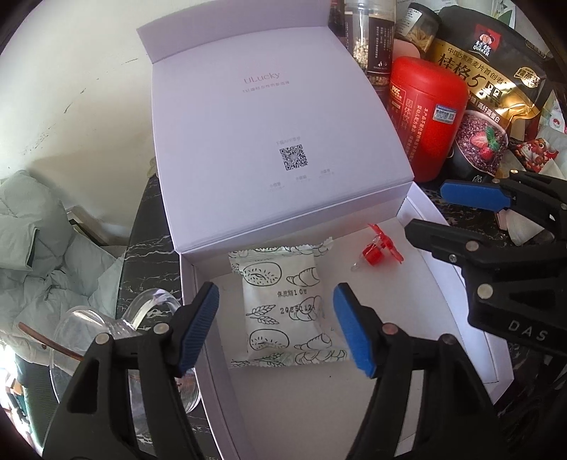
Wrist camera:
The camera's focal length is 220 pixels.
Tell me how far into the scene the spot at pixel (140, 130) sits, measured from the camera. Answer in a sentence.
Answer: It's roughly 35.6 cm from the lens.
Of the spot at pixel (201, 49) and the spot at pixel (131, 115), which is a longer way from the camera? Tell me briefly.
Answer: The spot at pixel (131, 115), I'd say.
Distance of the spot at pixel (183, 210) relative to the spot at pixel (358, 149)? Tell me briefly.
Answer: 15.3 cm
distance camera the spot at pixel (370, 328)
Answer in a sentence.
Answer: The spot at pixel (370, 328) sits about 7.4 cm away.
In this image, which is closer: the spot at pixel (358, 149) or the spot at pixel (446, 219)? Answer in a sentence.
Answer: The spot at pixel (358, 149) is closest.
Find the depth of the spot at pixel (183, 210). Tell me briefly.
Answer: 15.9 cm, roughly.
Distance from the spot at pixel (201, 49) to the spot at pixel (446, 219)? Tell me briefly.
Answer: roughly 35.4 cm
